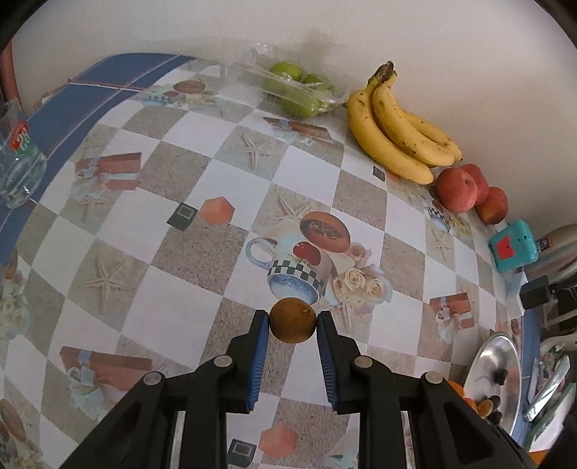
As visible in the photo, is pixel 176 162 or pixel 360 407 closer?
pixel 360 407

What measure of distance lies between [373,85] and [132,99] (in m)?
0.343

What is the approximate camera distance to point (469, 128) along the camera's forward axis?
31.7 centimetres

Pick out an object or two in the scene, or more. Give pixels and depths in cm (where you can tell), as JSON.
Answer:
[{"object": "clear glass", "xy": [16, 161]}, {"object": "small brown kiwi", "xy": [292, 319], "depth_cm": 11.3}, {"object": "metal flask", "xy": [562, 253]}]

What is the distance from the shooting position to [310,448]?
0.131m

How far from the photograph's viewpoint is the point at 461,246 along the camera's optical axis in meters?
0.291

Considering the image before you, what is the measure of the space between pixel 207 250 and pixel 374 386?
0.164 meters

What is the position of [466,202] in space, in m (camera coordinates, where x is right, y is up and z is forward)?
(0.274, 0.057, 0.286)

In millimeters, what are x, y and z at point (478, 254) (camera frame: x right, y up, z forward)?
(321, -25, 302)

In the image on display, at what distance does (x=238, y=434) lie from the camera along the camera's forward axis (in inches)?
4.93

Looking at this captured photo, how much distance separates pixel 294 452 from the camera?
0.126 metres

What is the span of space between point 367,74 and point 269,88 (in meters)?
0.187

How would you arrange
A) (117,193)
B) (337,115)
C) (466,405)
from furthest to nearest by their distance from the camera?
1. (337,115)
2. (117,193)
3. (466,405)

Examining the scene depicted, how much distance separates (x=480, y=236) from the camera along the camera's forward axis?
33.2 cm

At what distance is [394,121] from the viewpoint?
268 millimetres

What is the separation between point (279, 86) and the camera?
0.848 feet

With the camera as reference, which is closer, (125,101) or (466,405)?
(466,405)

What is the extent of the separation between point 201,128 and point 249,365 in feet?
0.833
